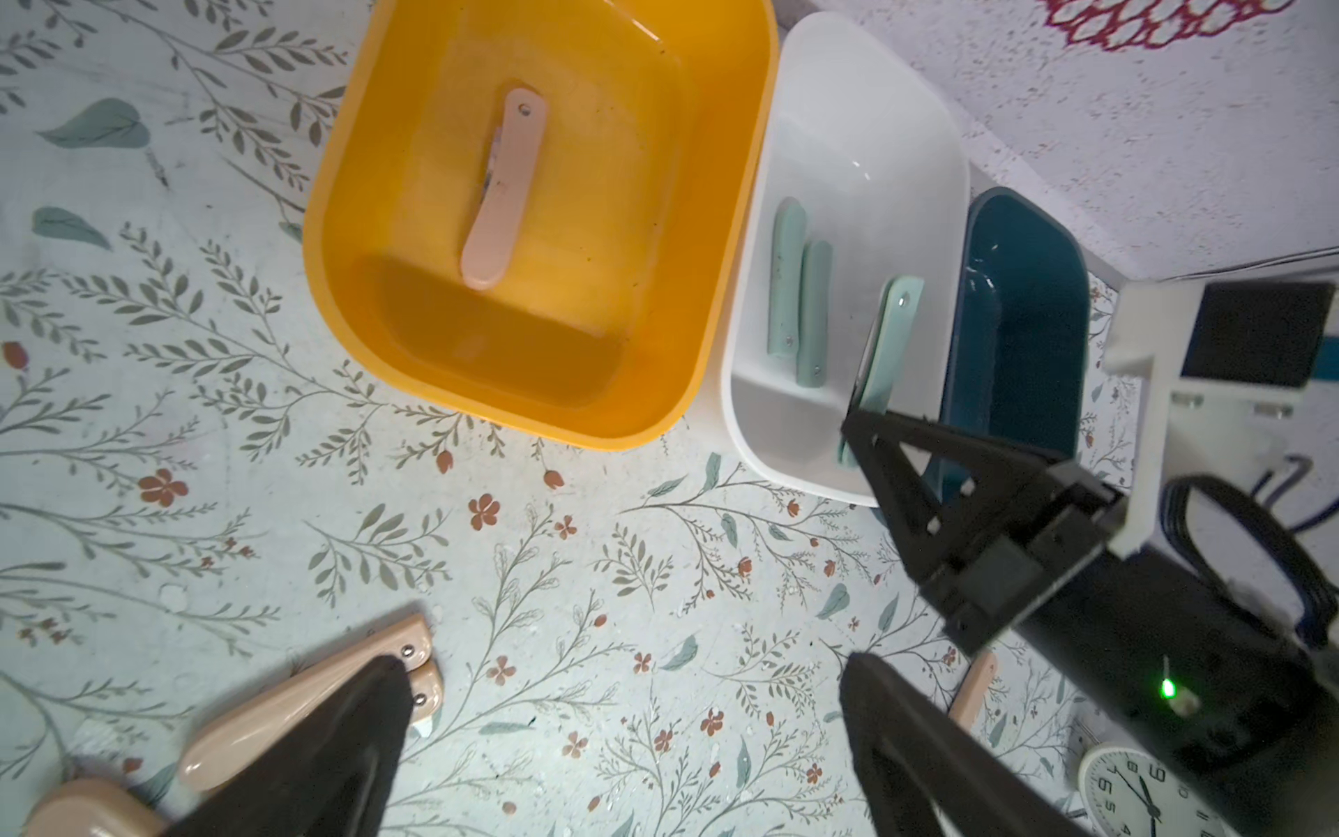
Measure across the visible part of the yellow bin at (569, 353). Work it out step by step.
Physical size ~ 16.6 cm
Edges: (330, 142), (737, 237)
Apparent size = sqrt((737 - 330)**2 + (237 - 142)**2) = 418 px
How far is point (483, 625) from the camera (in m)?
0.244
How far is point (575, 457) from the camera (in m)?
0.261
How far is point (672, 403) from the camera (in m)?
0.219
